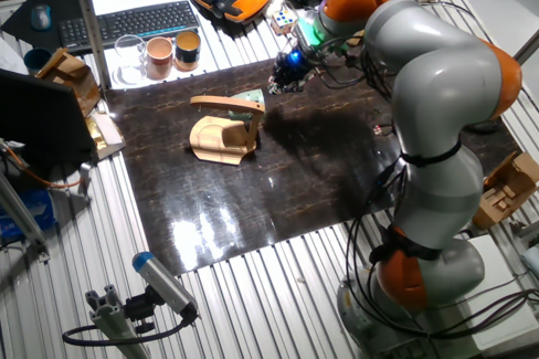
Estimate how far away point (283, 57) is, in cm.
136.6
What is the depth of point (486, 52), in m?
0.83
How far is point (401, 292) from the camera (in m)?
0.96
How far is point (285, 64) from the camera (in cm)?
133.8
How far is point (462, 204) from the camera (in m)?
0.89
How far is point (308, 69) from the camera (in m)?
1.30
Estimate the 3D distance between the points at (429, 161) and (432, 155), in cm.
1.6
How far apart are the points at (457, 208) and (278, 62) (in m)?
0.66
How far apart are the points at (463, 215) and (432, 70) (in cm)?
27.8
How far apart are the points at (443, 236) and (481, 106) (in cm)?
24.9
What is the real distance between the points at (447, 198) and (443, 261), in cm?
13.8
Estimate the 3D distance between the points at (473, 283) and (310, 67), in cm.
63.7
